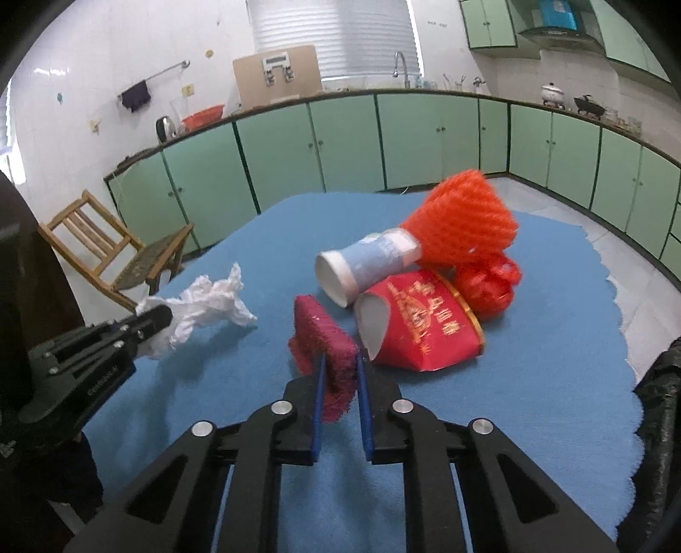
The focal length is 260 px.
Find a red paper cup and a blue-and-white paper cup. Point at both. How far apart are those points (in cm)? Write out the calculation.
Red paper cup: pixel (422, 332), depth ≈ 17.9 cm
Blue-and-white paper cup: pixel (370, 264), depth ≈ 20.8 cm
Difference across the image ≈ 6.1 cm
Depth difference = 20.8 − 17.9 = 2.9 cm
Straight-line distance = √(difference across the image² + depth difference²) = √(6.1² + 2.9²) = 6.8 cm
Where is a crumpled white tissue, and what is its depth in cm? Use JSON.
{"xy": [209, 306], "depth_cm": 18.5}
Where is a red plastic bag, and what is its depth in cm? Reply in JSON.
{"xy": [490, 289], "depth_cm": 17.9}
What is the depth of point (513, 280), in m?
0.173
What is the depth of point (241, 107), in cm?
127.5
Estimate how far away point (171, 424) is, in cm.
15.9
